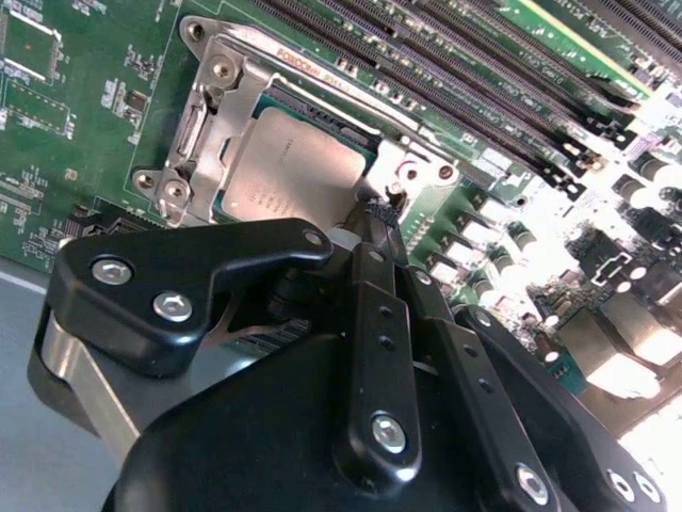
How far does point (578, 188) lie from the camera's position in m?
0.14

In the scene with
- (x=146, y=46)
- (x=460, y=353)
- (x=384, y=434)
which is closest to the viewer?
(x=384, y=434)

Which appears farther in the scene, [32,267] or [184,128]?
[32,267]

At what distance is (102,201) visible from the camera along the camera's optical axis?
0.523 ft

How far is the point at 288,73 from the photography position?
0.13m

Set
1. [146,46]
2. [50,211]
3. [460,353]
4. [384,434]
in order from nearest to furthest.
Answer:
[384,434] → [460,353] → [146,46] → [50,211]

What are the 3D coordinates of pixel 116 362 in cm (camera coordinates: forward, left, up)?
(6.9, 3.7, -1.8)

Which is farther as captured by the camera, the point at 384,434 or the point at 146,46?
the point at 146,46

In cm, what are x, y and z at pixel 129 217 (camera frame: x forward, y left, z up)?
(16.0, 8.0, 1.4)

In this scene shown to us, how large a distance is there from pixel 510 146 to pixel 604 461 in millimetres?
100

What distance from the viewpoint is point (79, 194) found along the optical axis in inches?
6.22

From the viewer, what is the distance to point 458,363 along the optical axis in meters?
0.09

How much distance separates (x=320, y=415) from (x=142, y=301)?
0.117ft

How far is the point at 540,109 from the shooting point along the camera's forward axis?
5.48 inches

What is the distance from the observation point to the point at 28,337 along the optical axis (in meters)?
0.16

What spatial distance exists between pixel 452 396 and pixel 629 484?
3.7cm

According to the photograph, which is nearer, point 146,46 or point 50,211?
point 146,46

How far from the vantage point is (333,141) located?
13.8 cm

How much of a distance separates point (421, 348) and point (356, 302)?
0.069ft

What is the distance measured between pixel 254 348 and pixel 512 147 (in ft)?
0.44

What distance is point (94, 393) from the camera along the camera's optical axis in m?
0.07

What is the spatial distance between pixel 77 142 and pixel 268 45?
0.08 meters

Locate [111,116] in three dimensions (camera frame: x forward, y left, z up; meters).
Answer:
(0.143, 0.078, 0.047)
